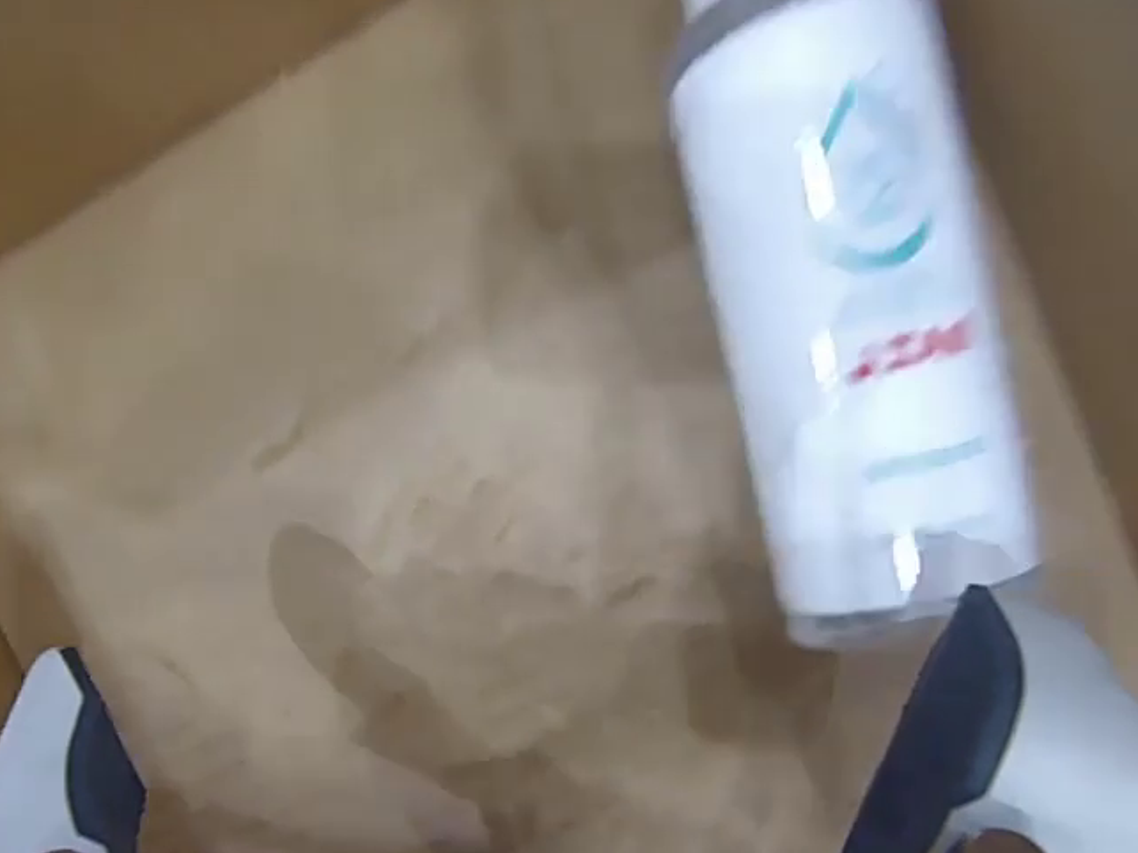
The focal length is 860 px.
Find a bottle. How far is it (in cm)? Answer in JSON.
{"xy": [830, 188], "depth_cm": 12.0}
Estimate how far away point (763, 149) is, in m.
0.123
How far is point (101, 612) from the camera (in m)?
0.184
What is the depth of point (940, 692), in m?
0.096
